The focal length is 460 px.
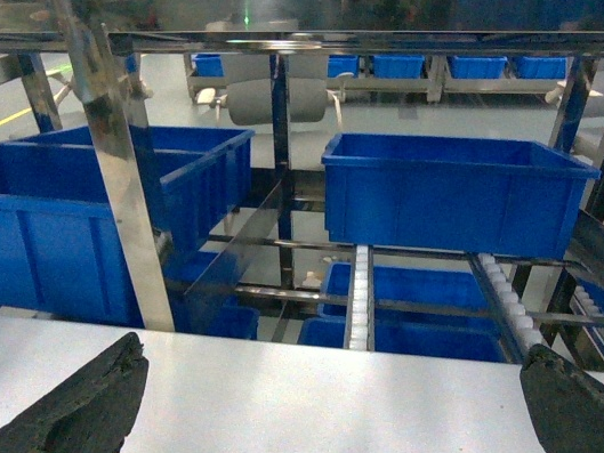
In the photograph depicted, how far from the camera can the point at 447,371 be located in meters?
0.464

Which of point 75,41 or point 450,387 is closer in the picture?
point 75,41

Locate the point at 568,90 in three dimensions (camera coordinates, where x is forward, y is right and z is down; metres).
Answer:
(0.981, 0.559, -0.286)

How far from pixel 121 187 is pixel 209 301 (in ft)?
0.992

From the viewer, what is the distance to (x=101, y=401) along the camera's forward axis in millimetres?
77

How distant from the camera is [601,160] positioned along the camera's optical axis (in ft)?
3.286

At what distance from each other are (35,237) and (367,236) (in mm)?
566

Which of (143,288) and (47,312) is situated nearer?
(143,288)

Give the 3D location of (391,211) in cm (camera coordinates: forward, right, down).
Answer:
(86.2, 16.6, -2.7)

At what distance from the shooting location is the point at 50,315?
619 mm

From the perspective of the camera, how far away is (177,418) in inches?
16.40

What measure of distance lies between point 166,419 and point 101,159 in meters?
0.245

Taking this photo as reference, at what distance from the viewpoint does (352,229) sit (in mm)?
893

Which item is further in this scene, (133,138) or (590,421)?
(133,138)

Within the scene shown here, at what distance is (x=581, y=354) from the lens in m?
1.174

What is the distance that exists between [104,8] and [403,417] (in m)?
0.419

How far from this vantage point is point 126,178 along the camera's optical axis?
40.4cm

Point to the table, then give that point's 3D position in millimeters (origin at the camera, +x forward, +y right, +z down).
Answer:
(376, 407), at (426, 70, 172)
